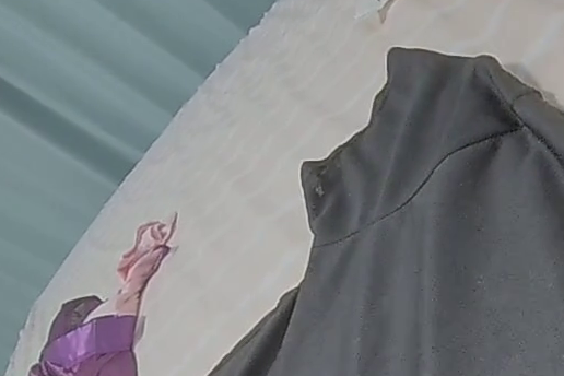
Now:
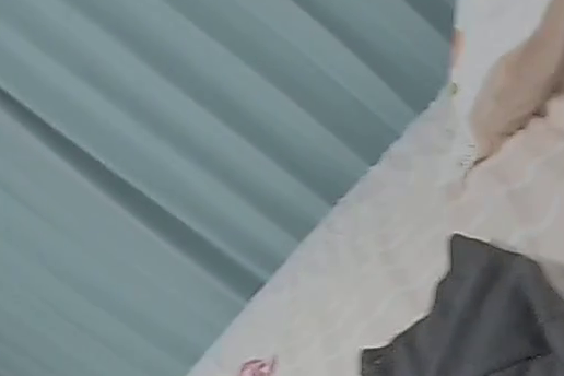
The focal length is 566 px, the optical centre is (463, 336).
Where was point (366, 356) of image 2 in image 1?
[308, 170]
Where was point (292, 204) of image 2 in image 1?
[168, 81]
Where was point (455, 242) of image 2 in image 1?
[393, 55]
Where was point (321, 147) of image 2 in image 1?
[201, 22]
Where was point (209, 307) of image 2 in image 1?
[79, 196]
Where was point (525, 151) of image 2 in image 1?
out of view
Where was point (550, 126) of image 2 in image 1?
out of view
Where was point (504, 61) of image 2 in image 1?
out of view
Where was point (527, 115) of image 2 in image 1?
out of view
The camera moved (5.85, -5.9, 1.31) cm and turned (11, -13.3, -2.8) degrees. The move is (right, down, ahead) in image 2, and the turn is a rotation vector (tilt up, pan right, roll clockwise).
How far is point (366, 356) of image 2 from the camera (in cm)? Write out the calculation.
In image 1: (308, 170)
Lens distortion: too large to triangulate
Estimated depth: about 41.1 cm
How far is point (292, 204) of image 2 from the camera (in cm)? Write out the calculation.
In image 1: (168, 81)
Lens distortion: too large to triangulate
Estimated depth: about 170.2 cm
